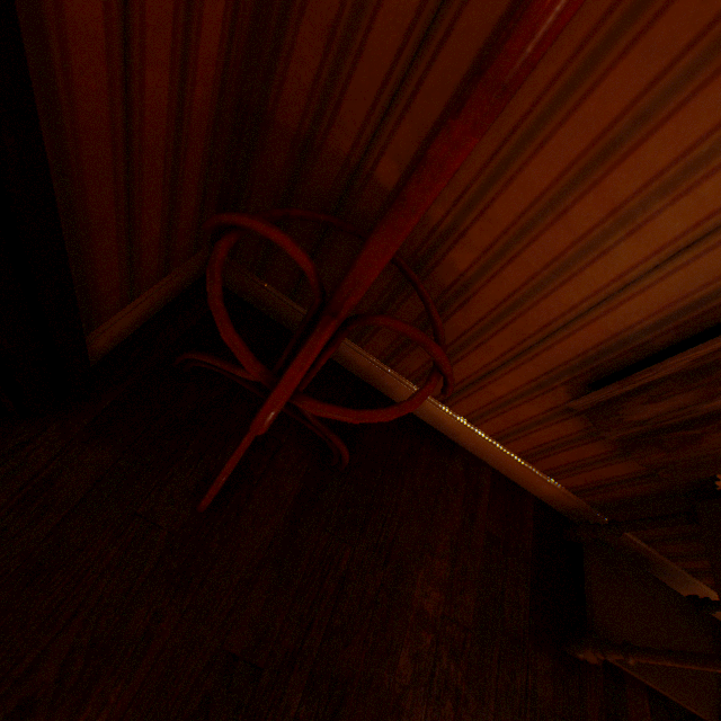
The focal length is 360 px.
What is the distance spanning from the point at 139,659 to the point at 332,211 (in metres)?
1.35

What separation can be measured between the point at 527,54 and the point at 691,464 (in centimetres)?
140

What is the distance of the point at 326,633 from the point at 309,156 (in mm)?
1465

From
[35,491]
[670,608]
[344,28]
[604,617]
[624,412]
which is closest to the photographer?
[344,28]

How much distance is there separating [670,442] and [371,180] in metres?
1.27

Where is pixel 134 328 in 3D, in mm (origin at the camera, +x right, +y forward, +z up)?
(-810, 1292, 115)

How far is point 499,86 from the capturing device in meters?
0.46

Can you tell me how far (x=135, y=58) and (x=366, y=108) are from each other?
52 cm

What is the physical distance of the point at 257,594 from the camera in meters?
1.10

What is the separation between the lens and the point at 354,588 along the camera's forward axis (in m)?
1.23

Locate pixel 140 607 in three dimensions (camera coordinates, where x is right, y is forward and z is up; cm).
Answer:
(-59, 96, -66)

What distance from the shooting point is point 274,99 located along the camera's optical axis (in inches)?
39.4

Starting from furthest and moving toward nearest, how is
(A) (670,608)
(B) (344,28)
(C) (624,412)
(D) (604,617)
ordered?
1. (A) (670,608)
2. (D) (604,617)
3. (C) (624,412)
4. (B) (344,28)

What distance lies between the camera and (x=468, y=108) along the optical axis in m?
0.48

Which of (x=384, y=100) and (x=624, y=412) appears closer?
(x=384, y=100)

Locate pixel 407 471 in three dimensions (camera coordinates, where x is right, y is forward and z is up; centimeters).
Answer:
(20, 156, -48)

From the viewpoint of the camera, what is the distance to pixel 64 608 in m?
0.90

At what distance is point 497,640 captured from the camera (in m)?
1.38

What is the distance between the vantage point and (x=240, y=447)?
109 cm

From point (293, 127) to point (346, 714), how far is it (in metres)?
1.71

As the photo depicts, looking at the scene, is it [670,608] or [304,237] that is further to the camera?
[670,608]

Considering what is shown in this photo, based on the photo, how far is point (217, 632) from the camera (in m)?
1.01
